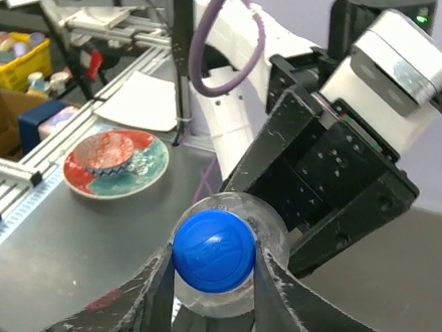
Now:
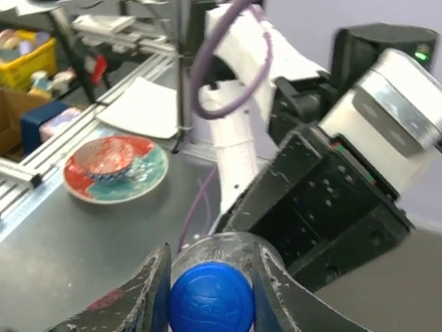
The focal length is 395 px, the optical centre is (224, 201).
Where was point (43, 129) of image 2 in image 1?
[42, 128]
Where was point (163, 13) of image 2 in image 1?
[157, 2]
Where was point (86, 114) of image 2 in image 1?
[84, 110]
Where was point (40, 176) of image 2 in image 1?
[40, 174]
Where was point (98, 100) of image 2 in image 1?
[96, 95]
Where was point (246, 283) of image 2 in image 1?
moved
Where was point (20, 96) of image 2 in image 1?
[17, 96]
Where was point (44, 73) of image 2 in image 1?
[41, 75]
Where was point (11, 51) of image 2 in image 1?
[6, 53]
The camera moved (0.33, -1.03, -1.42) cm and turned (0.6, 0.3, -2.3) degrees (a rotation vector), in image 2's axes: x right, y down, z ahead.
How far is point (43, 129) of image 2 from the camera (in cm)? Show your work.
Same point in image 1: (42, 128)
Lens distortion: small
Corrected for the turn = (42, 128) rotated by (-0.6, -0.3, 2.3) degrees = (43, 125)
Parallax in y = 125 − 129 = -4 px, too small to triangulate
Estimated depth ≈ 148.3 cm
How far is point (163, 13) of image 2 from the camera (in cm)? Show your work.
Same point in image 1: (157, 2)
Lens distortion: small
Corrected for the turn = (157, 2) rotated by (-0.6, -0.3, 2.3) degrees = (163, 4)
Parallax in y = 4 − 13 = -9 px, too small to triangulate
Estimated depth ≈ 75.8 cm
